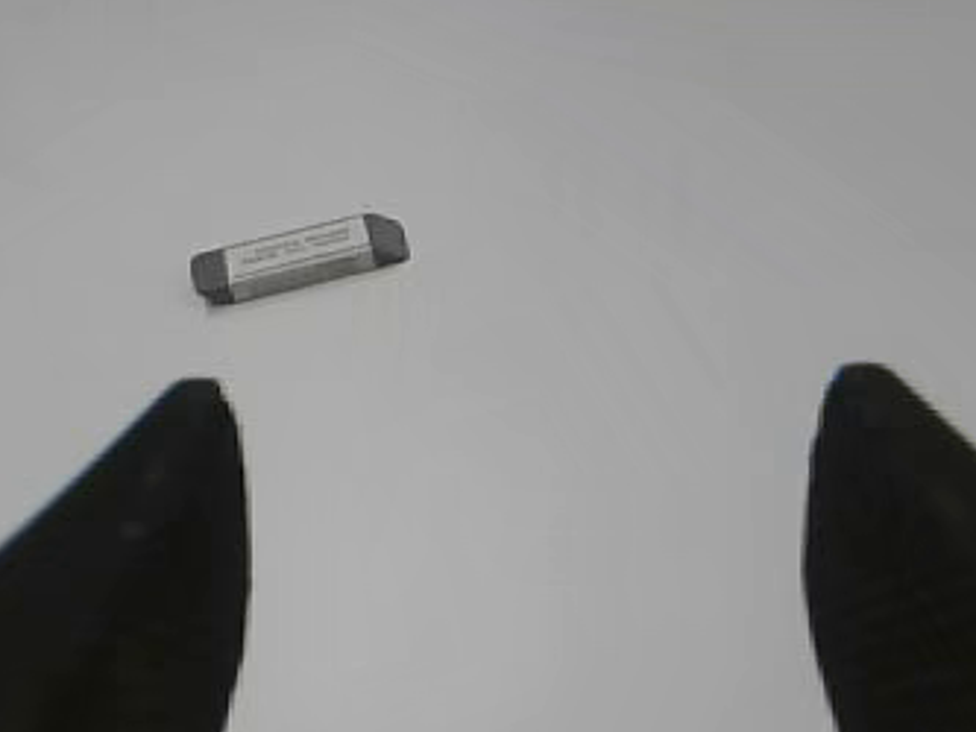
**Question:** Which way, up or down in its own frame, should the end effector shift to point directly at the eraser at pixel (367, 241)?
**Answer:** down

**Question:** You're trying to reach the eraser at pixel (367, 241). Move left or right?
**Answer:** left

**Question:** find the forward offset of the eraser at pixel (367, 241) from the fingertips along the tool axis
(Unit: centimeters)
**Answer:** about 29.0 centimeters

